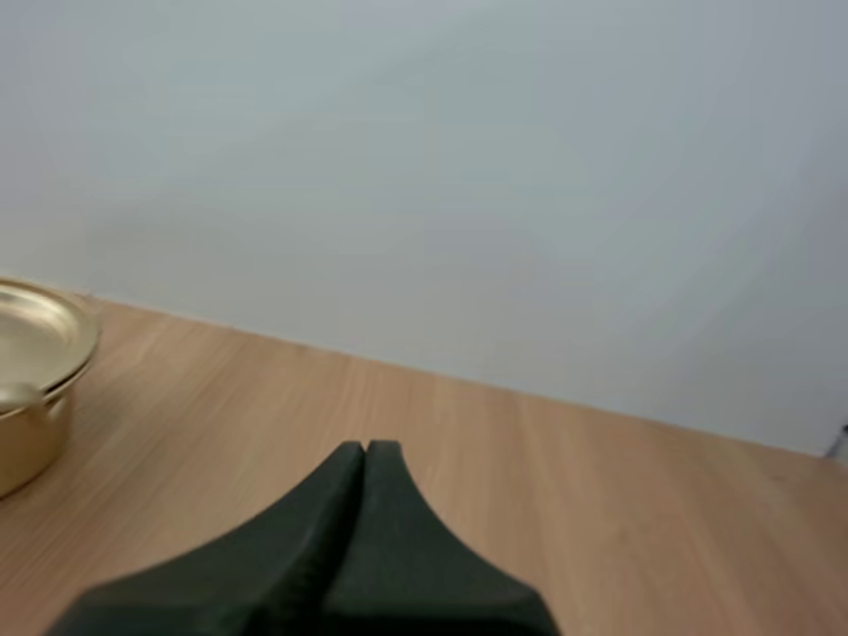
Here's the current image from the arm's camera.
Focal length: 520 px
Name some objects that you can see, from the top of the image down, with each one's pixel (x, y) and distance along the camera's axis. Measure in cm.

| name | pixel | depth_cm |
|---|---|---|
| gold metal lid | [47, 334] | 29.5 |
| gold metal pot | [49, 338] | 29.2 |

